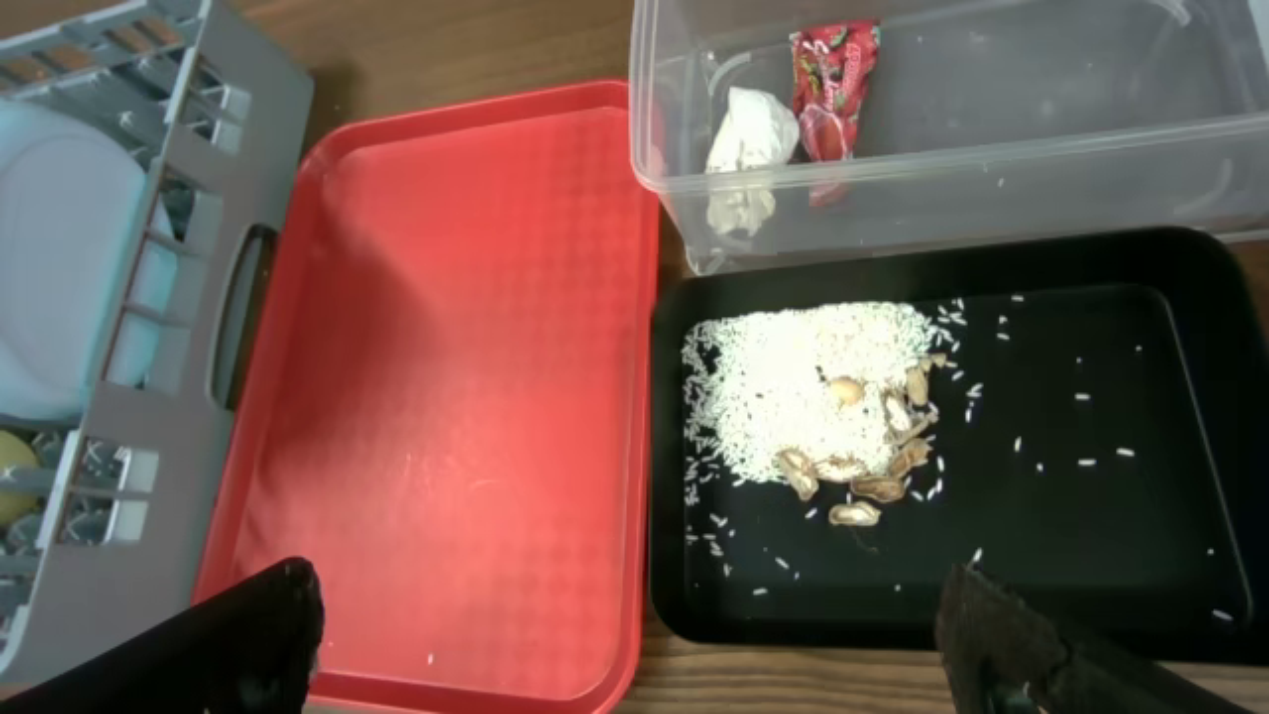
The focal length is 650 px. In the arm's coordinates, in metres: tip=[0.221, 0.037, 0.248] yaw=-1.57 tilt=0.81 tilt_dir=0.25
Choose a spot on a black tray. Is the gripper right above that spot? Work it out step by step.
Black tray: at (1095, 536)
Going straight down, the gripper lands at: (757, 589)
Offset right in the image ≈ 0.157 m
Offset up in the image ≈ 0.024 m
Image right, in the arm's axes = (cos(yaw), sin(yaw)) = (cos(-1.57), sin(-1.57)) = (0.001, -1.000)
Image up, in the arm's axes = (-sin(yaw), cos(yaw)) = (1.000, 0.001)
Move = offset right · image right + offset up · image up = 0.157 · (0.001, -1.000) + 0.024 · (1.000, 0.001) = (0.024, -0.157) m
Target = tip + move = (0.221, 0.037) + (0.024, -0.157) = (0.245, -0.120) m
Distance to move = √(0.024² + (-0.157)²) = 0.159 m
Lined up (within 0.02 m)? 0.159 ≥ 0.02, so no
